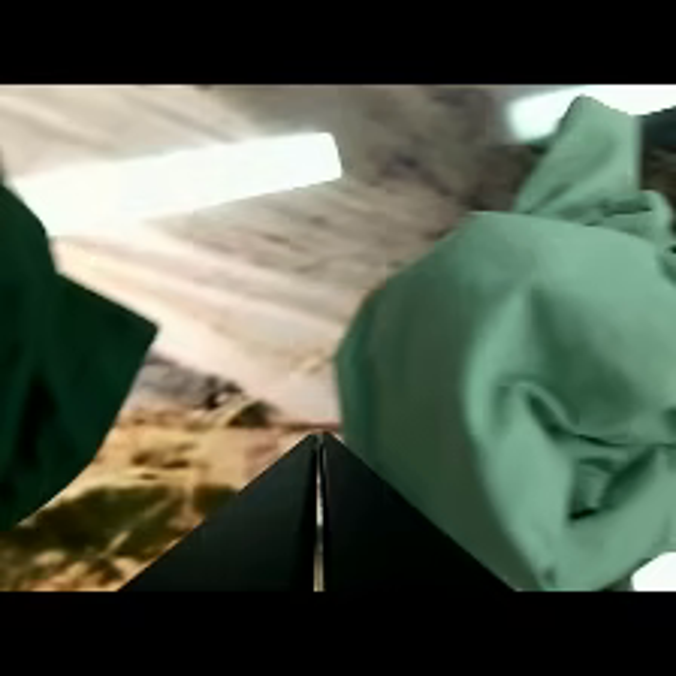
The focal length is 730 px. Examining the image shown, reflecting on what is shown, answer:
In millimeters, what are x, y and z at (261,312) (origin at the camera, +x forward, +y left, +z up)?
(353, 26, 18)

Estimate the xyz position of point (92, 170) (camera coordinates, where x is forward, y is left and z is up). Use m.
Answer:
(0.314, 0.097, 0.077)

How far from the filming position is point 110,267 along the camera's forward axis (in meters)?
0.32

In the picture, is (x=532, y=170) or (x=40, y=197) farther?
(x=532, y=170)

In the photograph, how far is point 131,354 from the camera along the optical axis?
0.32m

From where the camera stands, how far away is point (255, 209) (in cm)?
35.2

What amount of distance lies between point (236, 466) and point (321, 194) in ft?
0.47

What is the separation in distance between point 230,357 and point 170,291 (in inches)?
1.67

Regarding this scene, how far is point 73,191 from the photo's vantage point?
1.021 feet

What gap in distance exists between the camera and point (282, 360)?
358 millimetres

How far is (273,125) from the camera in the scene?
1.165 ft

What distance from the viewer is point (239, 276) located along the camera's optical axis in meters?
0.35

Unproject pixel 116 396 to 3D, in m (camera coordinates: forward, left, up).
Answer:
(0.313, 0.086, -0.021)

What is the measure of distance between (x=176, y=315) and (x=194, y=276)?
0.067 feet

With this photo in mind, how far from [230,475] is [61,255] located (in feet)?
0.41

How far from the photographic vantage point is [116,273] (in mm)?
320

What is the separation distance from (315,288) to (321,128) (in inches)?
3.22

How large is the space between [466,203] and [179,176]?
0.550 feet

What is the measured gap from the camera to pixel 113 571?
12.58 inches
